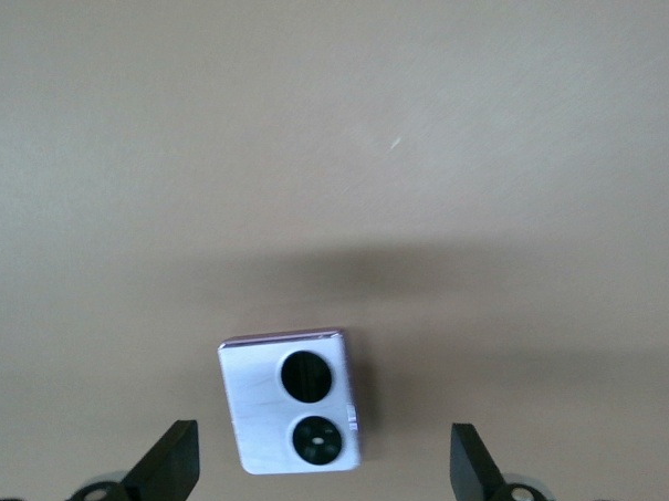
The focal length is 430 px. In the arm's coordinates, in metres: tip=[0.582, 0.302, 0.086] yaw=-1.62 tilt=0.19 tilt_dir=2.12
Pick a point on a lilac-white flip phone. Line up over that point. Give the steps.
Lilac-white flip phone: at (292, 405)
Where the gripper would land: (359, 345)
Gap right in the image ≈ -0.037 m
Gap up in the image ≈ -0.032 m
Image right, in the arm's axes = (cos(yaw), sin(yaw)) = (cos(-1.62), sin(-1.62)) = (-0.049, -0.999)
Image up, in the arm's axes = (-sin(yaw), cos(yaw)) = (0.999, -0.049)
Move = gap right × image right + gap up × image up = -0.037 × (-0.049, -0.999) + (-0.032) × (0.999, -0.049) = (-0.030, 0.039) m
New position = tip + move = (0.582, 0.302) + (-0.030, 0.039) = (0.552, 0.341) m
Distance to move = √((-0.030)² + 0.039²) = 0.049 m
Already lined up (within 0.02 m)? 0.049 ≥ 0.02, so no
